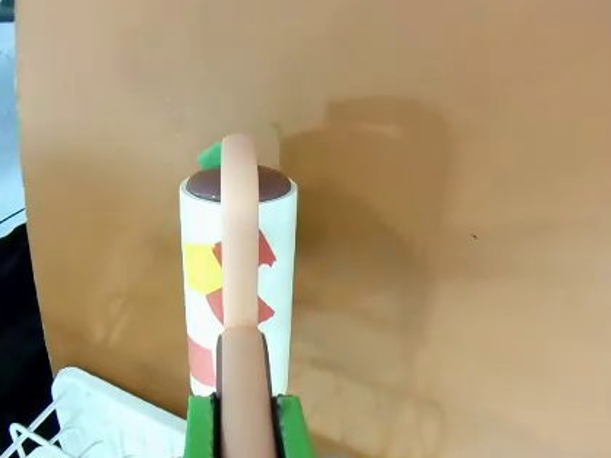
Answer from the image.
Query: Guess how far the lint roller seen at (200,223) is from the lens. Use a full sentence.
Result: The lint roller seen at (200,223) sits 18 centimetres from the camera.
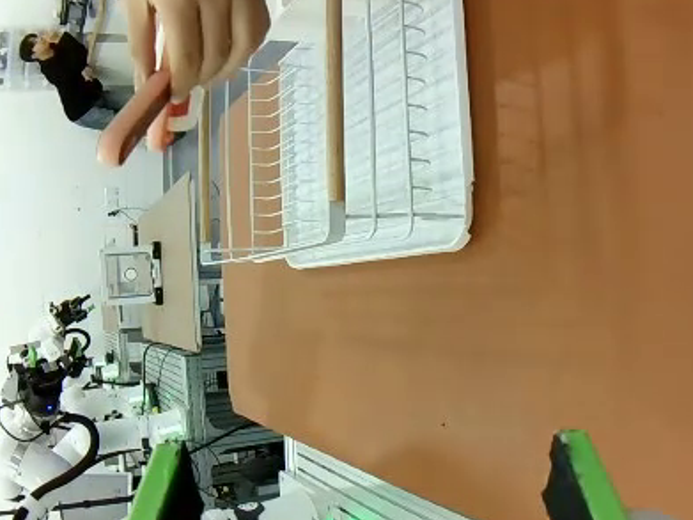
Query: Guess how far point (472,236) is from the lens. Use a full sentence.
Result: Point (472,236) sits 57 centimetres from the camera.
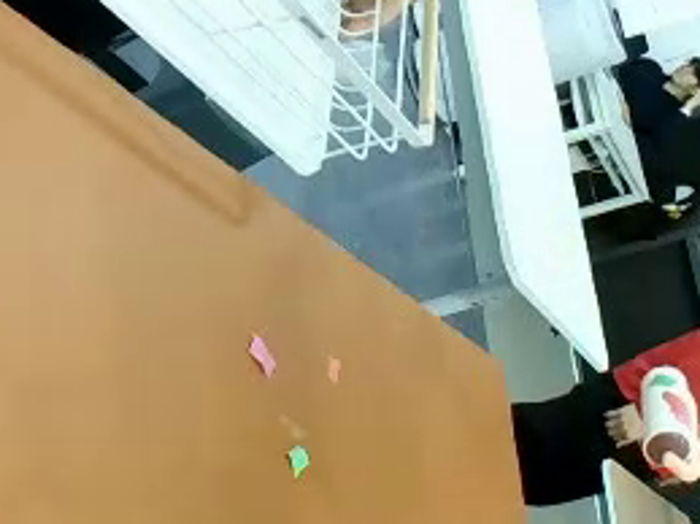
Query: Guess how far point (22,195) is from the lens. Use a full sentence.
Result: Point (22,195) sits 58 centimetres from the camera.
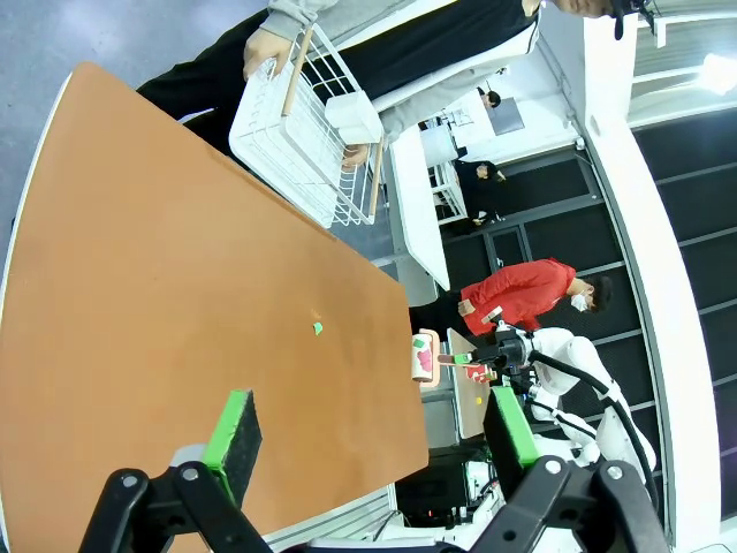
Query: Guess how far the table seen at (139,300) is from the lens. Use a full sentence.
Result: The table seen at (139,300) sits 43 centimetres from the camera.
